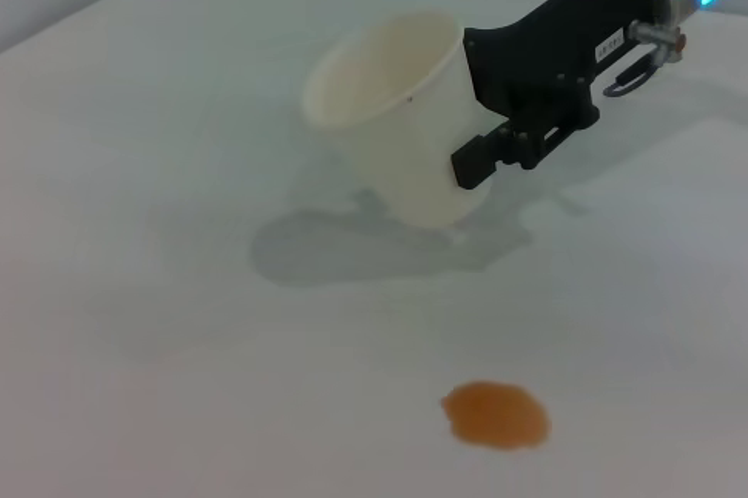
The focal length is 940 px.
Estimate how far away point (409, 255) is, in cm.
46.4
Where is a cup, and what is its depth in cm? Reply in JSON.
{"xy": [397, 111], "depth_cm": 38.6}
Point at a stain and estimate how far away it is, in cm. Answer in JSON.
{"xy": [494, 415], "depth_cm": 36.8}
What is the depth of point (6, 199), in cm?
48.7
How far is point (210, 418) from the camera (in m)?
0.356
